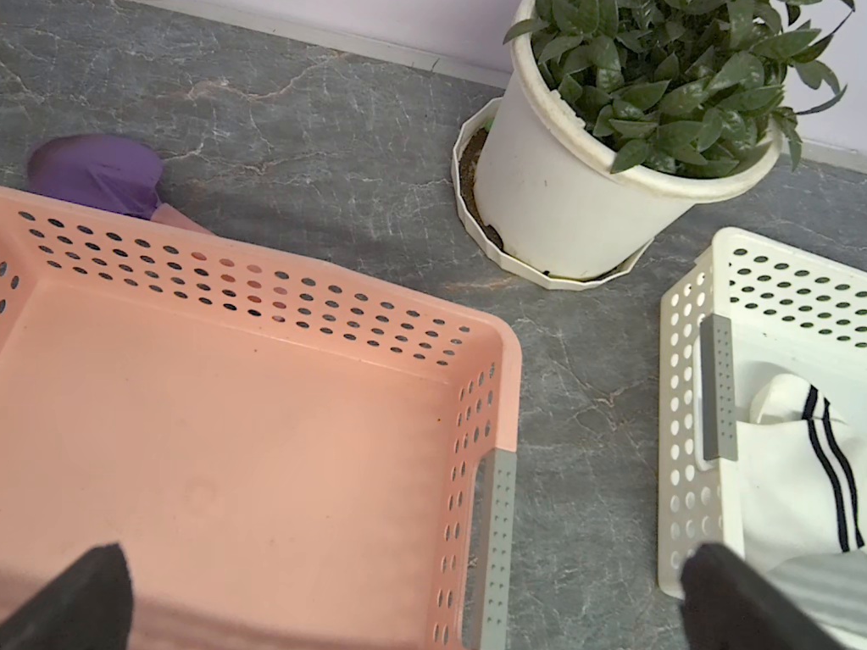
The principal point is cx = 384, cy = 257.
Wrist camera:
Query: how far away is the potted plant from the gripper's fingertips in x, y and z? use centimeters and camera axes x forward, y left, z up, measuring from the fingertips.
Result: (20.3, -13.0, 11.6)
